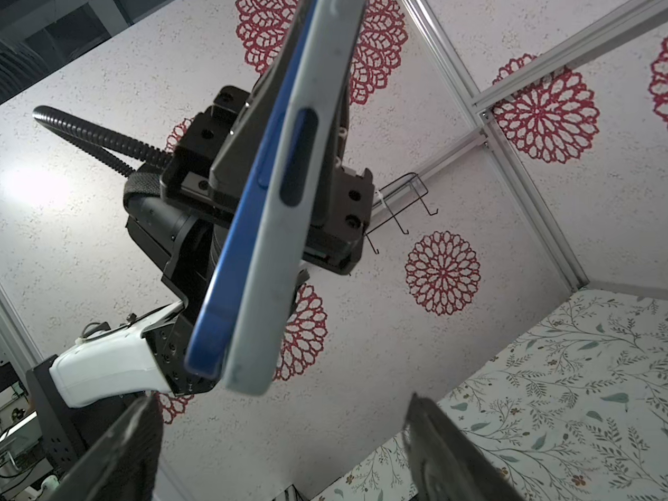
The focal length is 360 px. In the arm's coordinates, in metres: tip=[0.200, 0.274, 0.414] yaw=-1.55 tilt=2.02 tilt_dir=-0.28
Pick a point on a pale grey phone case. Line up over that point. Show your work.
Pale grey phone case: pixel (295, 248)
Going straight down, the gripper lands: below the image
Gap right in the image ≈ 0.026 m
Gap up in the image ≈ -0.019 m (as if seen from straight overhead; perspective puts the point's pixel above the landing spot)
Image right, in the arm's axes = (cos(yaw), sin(yaw)) = (cos(-1.55), sin(-1.55)) = (0.021, -1.000)
Image up, in the arm's axes = (-sin(yaw), cos(yaw)) = (1.000, 0.021)
Move = gap right · image right + gap up · image up = 0.026 · (0.021, -1.000) + (-0.019) · (1.000, 0.021) = (-0.018, -0.026) m
Target = tip + move = (0.200, 0.274) + (-0.018, -0.026) = (0.182, 0.248) m
Length of the move = √((-0.018)² + (-0.026)²) = 0.032 m
Lined up to begin with (within 0.02 m)? 0.032 ≥ 0.02, so no
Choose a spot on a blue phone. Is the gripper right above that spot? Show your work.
Blue phone: pixel (248, 215)
Going straight down, the gripper lands: below the image
Gap right in the image ≈ 0.020 m
Gap up in the image ≈ -0.018 m (as if seen from straight overhead; perspective puts the point's pixel above the landing spot)
Image right, in the arm's axes = (cos(yaw), sin(yaw)) = (cos(-1.55), sin(-1.55)) = (0.021, -1.000)
Image up, in the arm's axes = (-sin(yaw), cos(yaw)) = (1.000, 0.021)
Move = gap right · image right + gap up · image up = 0.020 · (0.021, -1.000) + (-0.018) · (1.000, 0.021) = (-0.018, -0.020) m
Target = tip + move = (0.200, 0.274) + (-0.018, -0.020) = (0.182, 0.254) m
Length of the move = √((-0.018)² + (-0.020)²) = 0.027 m
Lined up (within 0.02 m)? 0.027 ≥ 0.02, so no
